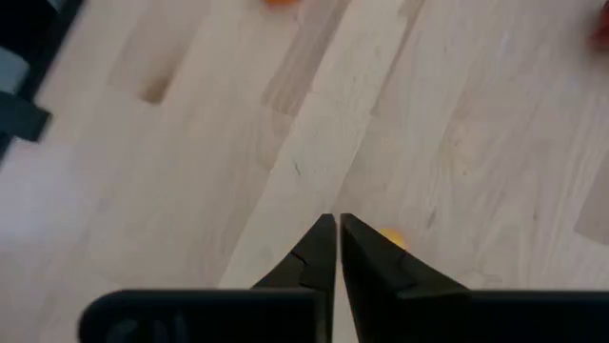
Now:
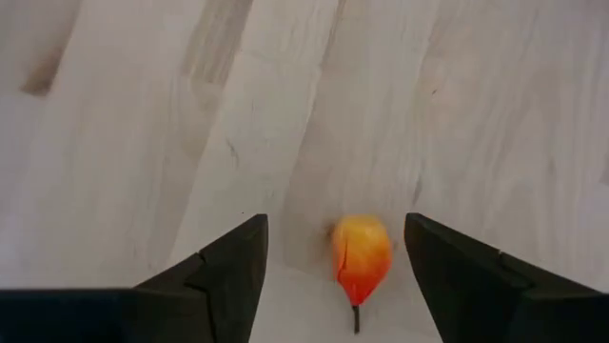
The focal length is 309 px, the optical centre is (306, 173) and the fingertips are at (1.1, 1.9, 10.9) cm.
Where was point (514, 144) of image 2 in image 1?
[510, 195]
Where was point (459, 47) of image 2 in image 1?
[478, 114]
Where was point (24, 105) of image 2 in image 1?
[138, 108]
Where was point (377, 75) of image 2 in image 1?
[413, 126]
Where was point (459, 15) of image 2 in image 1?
[481, 89]
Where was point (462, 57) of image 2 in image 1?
[480, 123]
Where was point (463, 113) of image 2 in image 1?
[474, 166]
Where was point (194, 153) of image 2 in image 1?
[266, 169]
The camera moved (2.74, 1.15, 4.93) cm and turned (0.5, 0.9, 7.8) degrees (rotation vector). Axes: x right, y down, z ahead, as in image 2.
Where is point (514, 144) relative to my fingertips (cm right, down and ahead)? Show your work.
In image 1: (510, 195)
Lens distortion: small
With the camera's turn undone = (510, 195) rotated by (-0.5, -0.9, -7.8) degrees = (504, 170)
Parallax in y = 170 - 144 = 26 px
Pixels from centre = 170 - 173 = -3 px
Depth = (focal length * move down - pixels from centre * move ahead) / parallax = (309 * 1.15 - (-3) * 4.93) / 26 = (355.35 - (-14.79)) / 26 = 370.14 / 26 = 14.2 cm
Right of the camera = (x - centre x) * depth / focal length = (514 - 306) * 14.2 / 309 = 9.6 cm
Down from the camera = (y - centre y) * depth / focal length = (144 - 173) * 14.2 / 309 = -1.3 cm
From the fingertips = (right, down, depth) - fingertips = (9.6, -1.3, 14.2) - (1.1, 1.9, 10.9) = (8.5, -3.2, 3.3) cm
Between the fingers? no
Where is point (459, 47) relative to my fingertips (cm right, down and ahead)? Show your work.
In image 1: (478, 114)
Lens distortion: small
With the camera's turn undone = (478, 114) rotated by (-0.5, -0.9, -7.8) degrees = (462, 95)
Parallax in y = 95 - 47 = 48 px
Pixels from centre = 95 - 173 = -78 px
Depth = (focal length * move down - pixels from centre * move ahead) / parallax = (309 * 1.15 - (-78) * 4.93) / 48 = (355.35 - (-384.54)) / 48 = 739.89 / 48 = 15.4 cm
Right of the camera = (x - centre x) * depth / focal length = (459 - 306) * 15.4 / 309 = 7.6 cm
Down from the camera = (y - centre y) * depth / focal length = (47 - 173) * 15.4 / 309 = -6.3 cm
From the fingertips = (right, down, depth) - fingertips = (7.6, -6.3, 15.4) - (1.1, 1.9, 10.9) = (6.5, -8.2, 4.5) cm
Between the fingers? no
